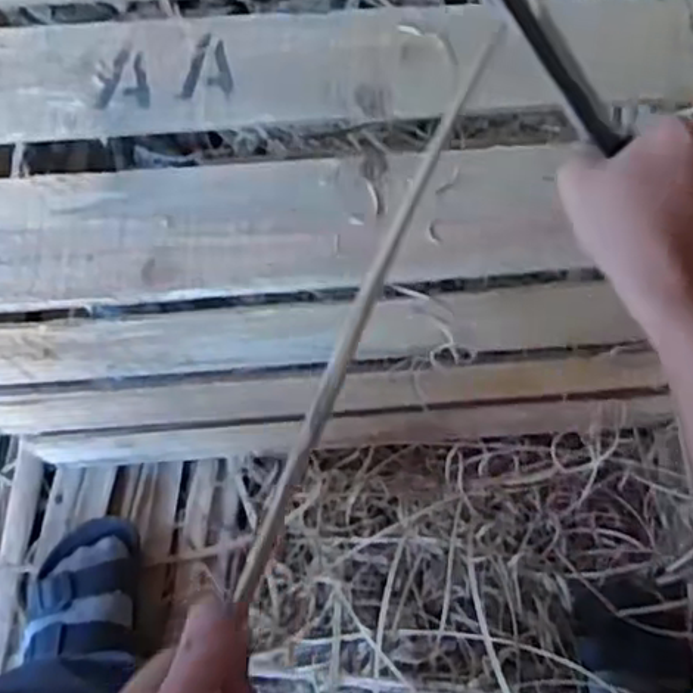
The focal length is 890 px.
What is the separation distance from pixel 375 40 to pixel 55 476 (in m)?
0.541

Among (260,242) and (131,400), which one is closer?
(260,242)

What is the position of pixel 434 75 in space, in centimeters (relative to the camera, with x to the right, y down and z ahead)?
(5.9, -18.2, 59.0)

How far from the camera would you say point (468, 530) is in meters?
0.796

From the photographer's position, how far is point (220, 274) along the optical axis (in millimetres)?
568

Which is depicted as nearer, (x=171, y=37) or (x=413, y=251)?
(x=413, y=251)

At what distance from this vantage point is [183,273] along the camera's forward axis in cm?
57.0

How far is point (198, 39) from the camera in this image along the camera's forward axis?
2.077 ft

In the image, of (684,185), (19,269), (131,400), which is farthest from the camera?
(131,400)

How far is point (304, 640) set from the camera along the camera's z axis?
81.1cm

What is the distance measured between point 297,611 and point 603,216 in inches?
20.89

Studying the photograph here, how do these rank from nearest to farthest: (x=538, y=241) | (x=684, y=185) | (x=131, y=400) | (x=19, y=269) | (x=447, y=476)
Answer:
(x=684, y=185) → (x=538, y=241) → (x=19, y=269) → (x=131, y=400) → (x=447, y=476)

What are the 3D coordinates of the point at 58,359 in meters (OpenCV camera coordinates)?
(-0.194, 0.008, 0.636)

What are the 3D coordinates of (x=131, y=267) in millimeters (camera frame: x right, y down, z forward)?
(-132, -50, 576)

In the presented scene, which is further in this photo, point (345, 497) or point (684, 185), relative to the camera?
point (345, 497)

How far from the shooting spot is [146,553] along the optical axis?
0.872 m

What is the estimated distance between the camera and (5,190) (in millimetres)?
604

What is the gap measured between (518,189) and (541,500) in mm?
371

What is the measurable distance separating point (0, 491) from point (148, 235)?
1.441 ft

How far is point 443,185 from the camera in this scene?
0.568 metres

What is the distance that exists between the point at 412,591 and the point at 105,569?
0.270 metres

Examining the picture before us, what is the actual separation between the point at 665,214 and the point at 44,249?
0.383m

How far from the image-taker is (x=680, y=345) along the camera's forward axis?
41.5 cm
